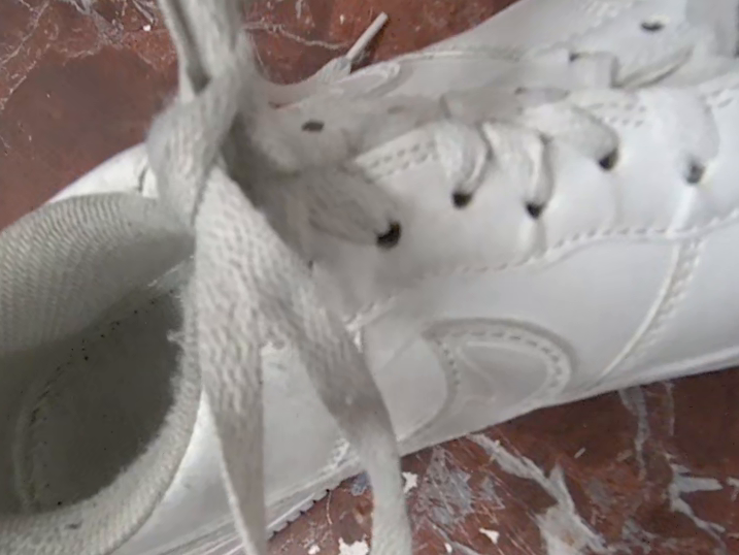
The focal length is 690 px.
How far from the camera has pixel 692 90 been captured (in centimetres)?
12.5

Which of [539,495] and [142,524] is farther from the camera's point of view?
[539,495]

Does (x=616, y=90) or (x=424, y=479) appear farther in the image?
(x=424, y=479)

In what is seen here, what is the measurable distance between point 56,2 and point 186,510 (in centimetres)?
21.8

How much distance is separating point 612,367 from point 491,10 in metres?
0.118

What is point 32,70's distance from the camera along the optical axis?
0.260 m

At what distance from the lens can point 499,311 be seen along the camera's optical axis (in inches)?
4.90

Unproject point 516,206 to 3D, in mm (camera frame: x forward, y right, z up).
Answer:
(119, 23, 10)

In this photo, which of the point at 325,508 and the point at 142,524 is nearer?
the point at 142,524

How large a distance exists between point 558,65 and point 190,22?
2.69 inches

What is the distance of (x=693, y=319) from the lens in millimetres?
136

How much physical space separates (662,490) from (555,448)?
2.6cm

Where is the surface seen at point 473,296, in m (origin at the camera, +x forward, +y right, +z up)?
(0.122, 0.017, -0.004)

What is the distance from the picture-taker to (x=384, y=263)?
114 mm

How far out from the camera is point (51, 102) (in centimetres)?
25.4

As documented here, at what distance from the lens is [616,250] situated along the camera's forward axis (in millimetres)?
127

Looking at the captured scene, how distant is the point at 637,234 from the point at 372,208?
0.047 meters

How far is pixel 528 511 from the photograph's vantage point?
183mm

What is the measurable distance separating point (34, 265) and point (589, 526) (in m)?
0.144

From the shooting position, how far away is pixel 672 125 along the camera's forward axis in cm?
12.3

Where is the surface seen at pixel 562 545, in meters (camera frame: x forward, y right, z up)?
(0.179, 0.048, -0.065)
